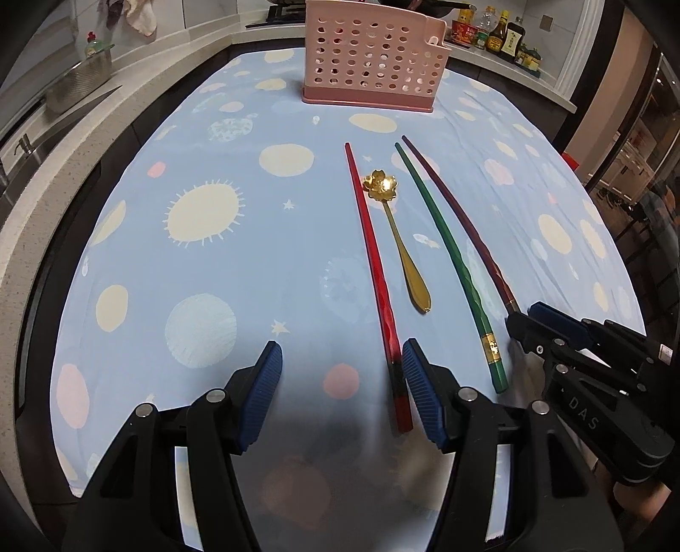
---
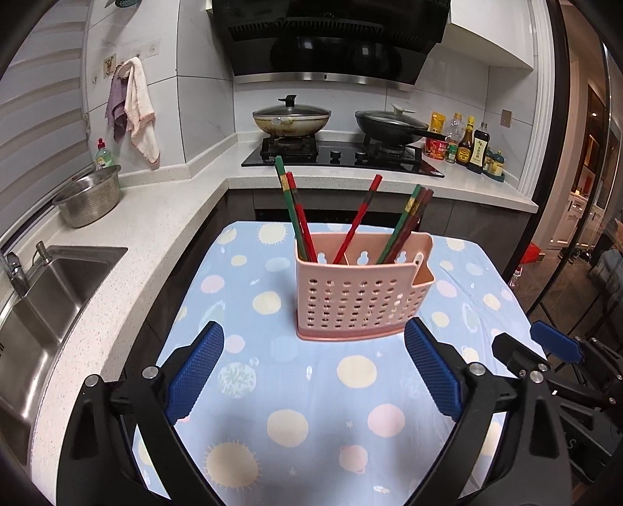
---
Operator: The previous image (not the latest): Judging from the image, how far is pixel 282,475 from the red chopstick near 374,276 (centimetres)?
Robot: 12.7
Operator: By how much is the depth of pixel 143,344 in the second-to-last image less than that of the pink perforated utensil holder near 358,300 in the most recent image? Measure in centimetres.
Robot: 15.9
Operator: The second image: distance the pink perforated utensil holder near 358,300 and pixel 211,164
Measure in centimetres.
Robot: 79.7
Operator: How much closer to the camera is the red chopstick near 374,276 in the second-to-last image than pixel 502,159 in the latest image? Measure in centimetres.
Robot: 69.4
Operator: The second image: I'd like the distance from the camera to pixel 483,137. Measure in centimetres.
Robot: 83.3
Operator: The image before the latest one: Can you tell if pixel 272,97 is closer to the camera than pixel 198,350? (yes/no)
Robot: No.
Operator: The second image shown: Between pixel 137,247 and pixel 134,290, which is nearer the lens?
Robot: pixel 134,290
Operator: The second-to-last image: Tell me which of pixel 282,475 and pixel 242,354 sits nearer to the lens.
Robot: pixel 282,475
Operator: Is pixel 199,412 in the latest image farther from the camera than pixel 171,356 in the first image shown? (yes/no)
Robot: Yes.
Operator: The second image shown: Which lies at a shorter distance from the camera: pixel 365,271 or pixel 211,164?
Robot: pixel 365,271
